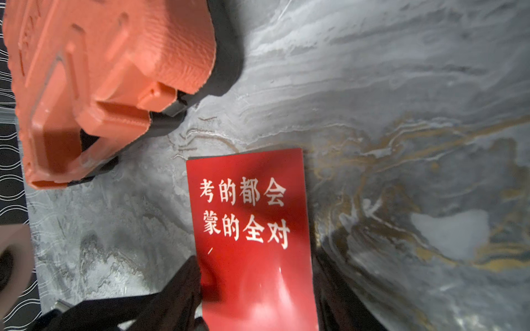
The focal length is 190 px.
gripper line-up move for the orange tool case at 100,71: left: 7.4 cm and up: 8.4 cm
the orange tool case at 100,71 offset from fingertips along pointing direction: 3.1 cm
